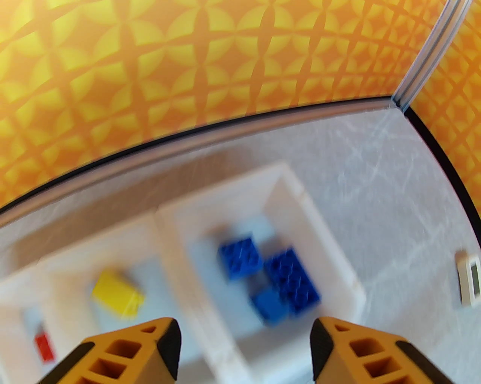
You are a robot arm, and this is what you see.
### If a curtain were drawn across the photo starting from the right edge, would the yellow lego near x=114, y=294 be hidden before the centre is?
no

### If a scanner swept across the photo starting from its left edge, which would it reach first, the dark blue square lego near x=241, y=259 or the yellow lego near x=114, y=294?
the yellow lego

